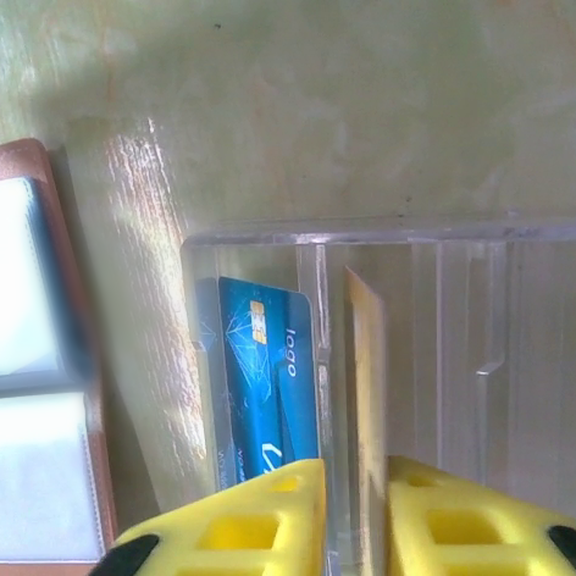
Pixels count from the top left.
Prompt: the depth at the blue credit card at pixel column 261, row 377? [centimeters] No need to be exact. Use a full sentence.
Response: The distance between the lens and the blue credit card at pixel column 261, row 377 is 13 cm.

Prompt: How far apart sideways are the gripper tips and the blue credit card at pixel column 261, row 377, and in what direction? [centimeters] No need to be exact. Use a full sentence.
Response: The arm's lateral step to align the jaws with the blue credit card at pixel column 261, row 377 is 2 cm left.

